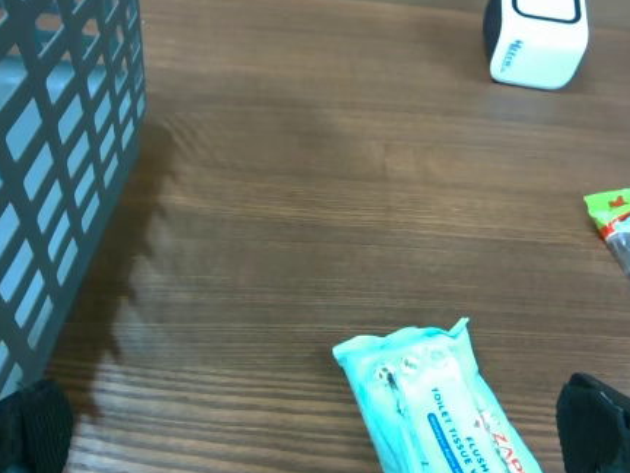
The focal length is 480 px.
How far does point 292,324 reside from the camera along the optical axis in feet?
0.988

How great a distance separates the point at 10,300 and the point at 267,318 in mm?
147

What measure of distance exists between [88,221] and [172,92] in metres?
0.207

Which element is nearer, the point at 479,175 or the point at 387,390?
the point at 387,390

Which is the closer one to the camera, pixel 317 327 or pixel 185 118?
pixel 317 327

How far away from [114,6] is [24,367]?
191 mm

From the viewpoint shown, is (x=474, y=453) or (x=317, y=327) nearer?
(x=474, y=453)

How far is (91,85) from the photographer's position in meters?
0.248

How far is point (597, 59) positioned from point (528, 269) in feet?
1.202

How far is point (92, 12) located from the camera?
8.93 inches

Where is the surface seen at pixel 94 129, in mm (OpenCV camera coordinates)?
(-119, -58, 254)

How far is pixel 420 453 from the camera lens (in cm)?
23.5

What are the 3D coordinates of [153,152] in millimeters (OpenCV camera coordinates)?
(-132, -69, 387)

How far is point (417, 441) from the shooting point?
23.9 centimetres

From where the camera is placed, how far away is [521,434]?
0.271 m

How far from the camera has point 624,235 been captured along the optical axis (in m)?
0.355

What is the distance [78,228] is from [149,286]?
0.066 meters

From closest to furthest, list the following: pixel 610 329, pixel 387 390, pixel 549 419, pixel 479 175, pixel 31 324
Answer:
1. pixel 31 324
2. pixel 387 390
3. pixel 549 419
4. pixel 610 329
5. pixel 479 175

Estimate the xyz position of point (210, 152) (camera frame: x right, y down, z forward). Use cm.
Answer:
(-8.7, -7.0, 39.3)

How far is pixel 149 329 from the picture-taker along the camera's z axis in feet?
0.950

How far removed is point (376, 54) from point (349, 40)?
0.038 meters

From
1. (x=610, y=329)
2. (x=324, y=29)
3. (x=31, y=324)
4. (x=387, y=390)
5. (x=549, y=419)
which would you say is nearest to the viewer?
(x=31, y=324)

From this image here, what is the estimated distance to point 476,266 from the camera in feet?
1.130
